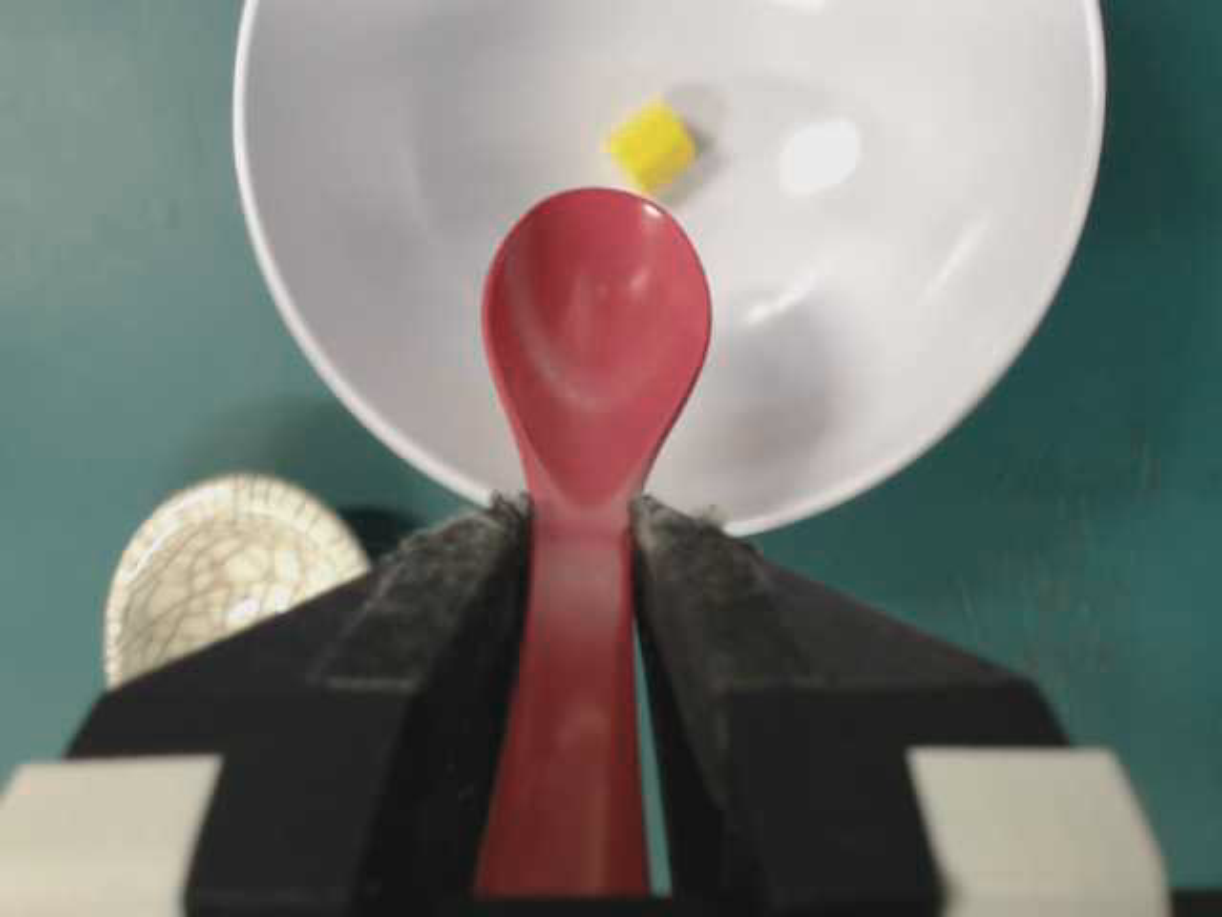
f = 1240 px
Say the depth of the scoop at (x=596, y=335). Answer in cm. 18.4 centimeters
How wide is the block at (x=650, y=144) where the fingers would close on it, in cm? 1.6 centimeters
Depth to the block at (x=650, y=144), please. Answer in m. 0.253 meters
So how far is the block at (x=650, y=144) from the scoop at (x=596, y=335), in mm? 84 millimeters
